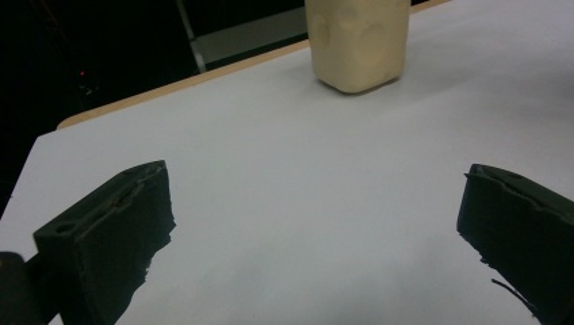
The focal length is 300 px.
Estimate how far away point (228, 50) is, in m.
1.665
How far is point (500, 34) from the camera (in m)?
0.375
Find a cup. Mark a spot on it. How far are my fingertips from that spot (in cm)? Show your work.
Where the fingertips would meet: pixel (312, 182), depth ≈ 11.4 cm
Cup: pixel (358, 41), depth ≈ 26.9 cm
Ahead = object depth − fingertip depth = 26.9 − 11.4 = 15.5 cm
Right of the fingertips ≈ 5.6 cm
Down from the fingertips ≈ -11.9 cm
Total distance = √(ahead² + right² + down²) = √(15.5² + 5.6² + (-11.9)²) = 20.3 cm
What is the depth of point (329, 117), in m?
0.285
